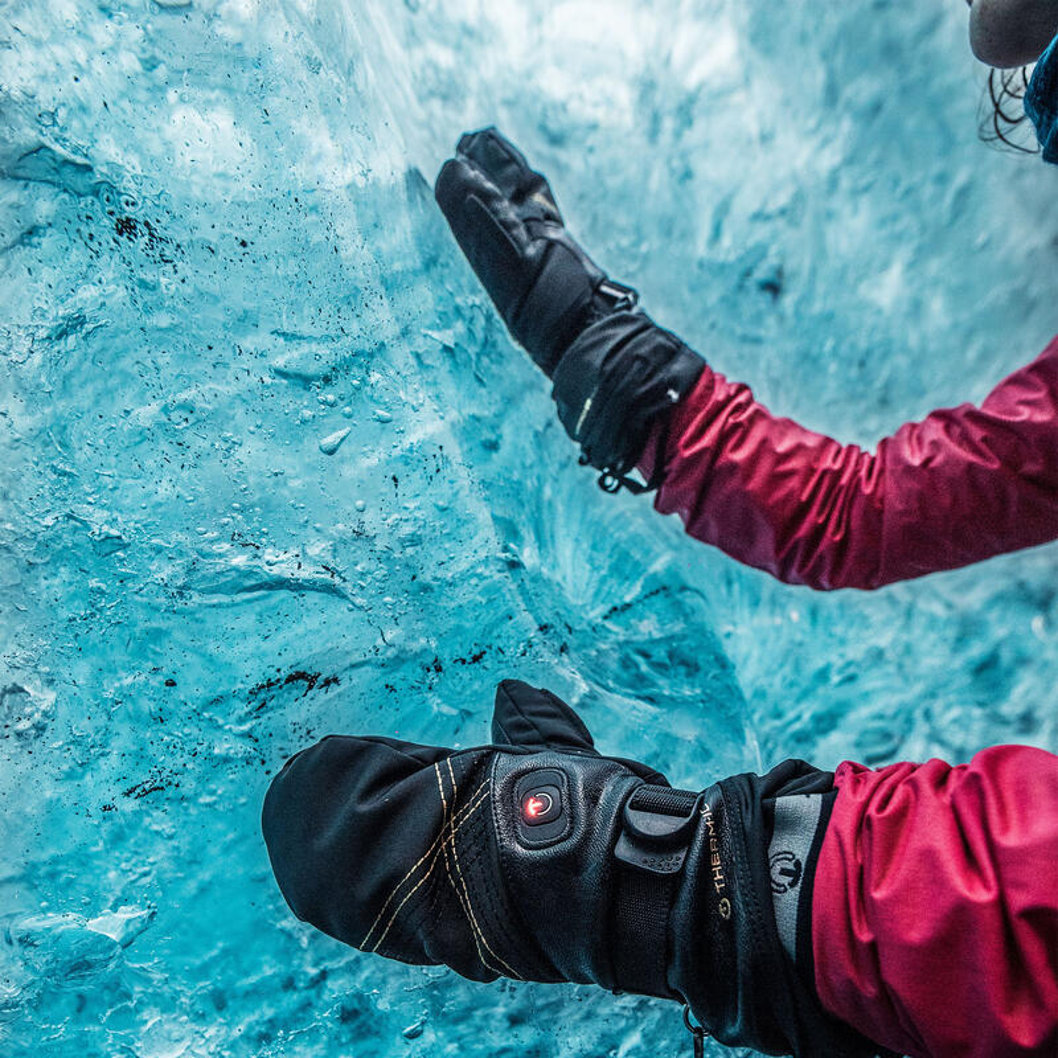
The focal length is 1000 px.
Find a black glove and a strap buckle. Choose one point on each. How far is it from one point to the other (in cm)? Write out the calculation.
Black glove: at (562, 303), depth ≈ 67.5 cm
Strap buckle: at (657, 828), depth ≈ 51.2 cm
Offset across the image ≈ 31.0 cm
Depth offset = 67.5 - 51.2 = 16.3 cm
Distance = √(offset across the image² + depth offset²) = √(31.0² + 16.3²) = 35.0 cm
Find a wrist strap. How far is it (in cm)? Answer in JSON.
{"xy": [647, 886], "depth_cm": 51.1}
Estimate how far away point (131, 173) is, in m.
0.64
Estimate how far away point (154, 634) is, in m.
0.63
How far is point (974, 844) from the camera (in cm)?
44.5
